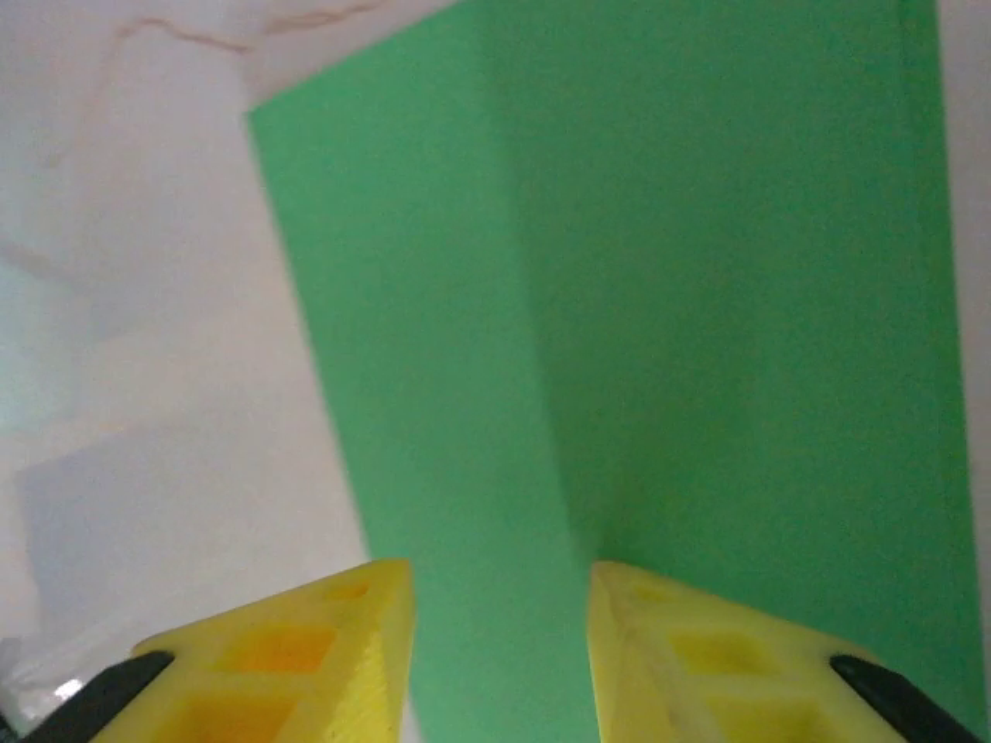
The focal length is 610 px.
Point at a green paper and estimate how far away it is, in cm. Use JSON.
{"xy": [621, 262], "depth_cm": 8.0}
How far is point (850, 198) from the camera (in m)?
0.06
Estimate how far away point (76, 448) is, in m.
0.20
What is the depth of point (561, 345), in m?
0.09
